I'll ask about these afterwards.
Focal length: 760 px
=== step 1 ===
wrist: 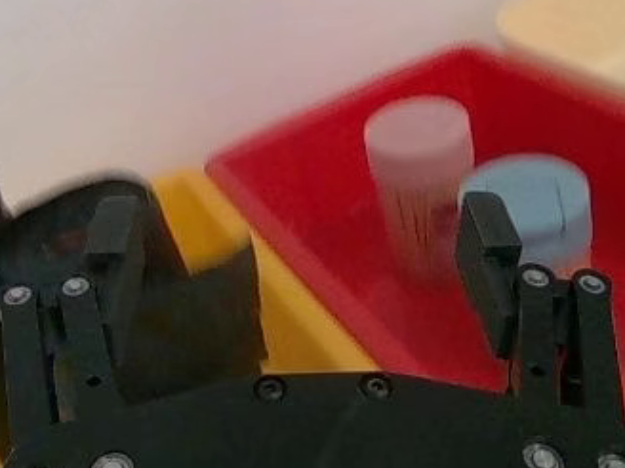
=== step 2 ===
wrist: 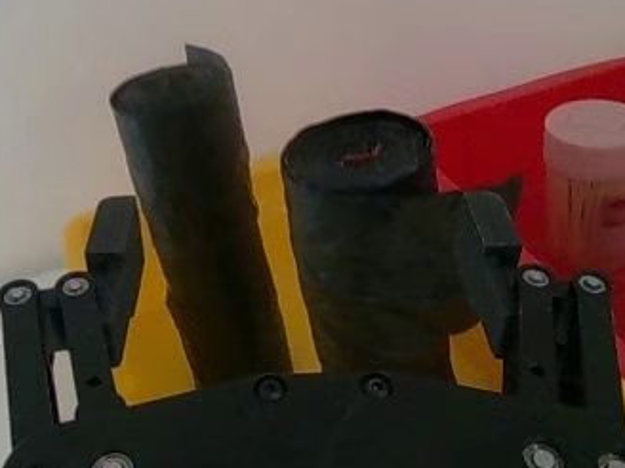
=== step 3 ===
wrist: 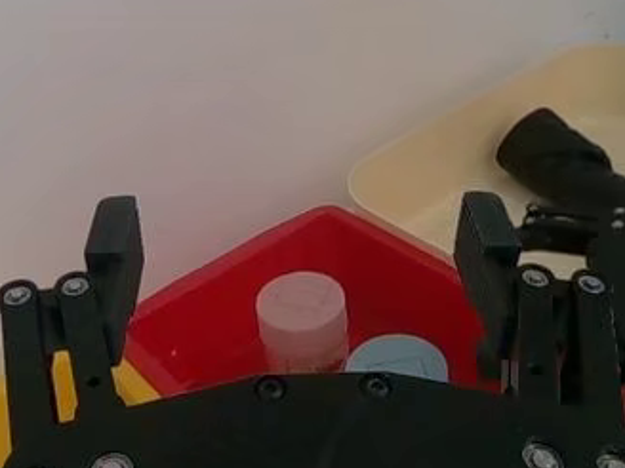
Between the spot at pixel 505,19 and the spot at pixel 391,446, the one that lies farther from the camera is the spot at pixel 505,19.
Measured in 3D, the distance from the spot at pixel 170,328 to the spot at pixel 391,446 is 36.9 centimeters.
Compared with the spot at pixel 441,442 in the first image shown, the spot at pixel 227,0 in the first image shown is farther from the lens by 33.3 centimeters.
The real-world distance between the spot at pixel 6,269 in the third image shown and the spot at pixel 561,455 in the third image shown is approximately 42.7 centimeters.
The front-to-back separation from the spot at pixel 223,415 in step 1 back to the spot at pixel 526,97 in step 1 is 28.9 centimeters.
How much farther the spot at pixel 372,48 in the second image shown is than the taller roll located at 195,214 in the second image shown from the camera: 19.2 centimeters.
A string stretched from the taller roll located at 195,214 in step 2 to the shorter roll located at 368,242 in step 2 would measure 10.1 centimeters.
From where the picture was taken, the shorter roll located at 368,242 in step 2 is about 21.4 centimeters away.
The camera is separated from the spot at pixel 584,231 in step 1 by 28.2 centimeters.
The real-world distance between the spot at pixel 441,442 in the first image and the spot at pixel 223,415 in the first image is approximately 3.1 centimeters.
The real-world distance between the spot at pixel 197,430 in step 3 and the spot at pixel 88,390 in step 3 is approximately 3.2 centimeters.
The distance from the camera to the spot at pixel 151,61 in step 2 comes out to 44.5 centimeters.
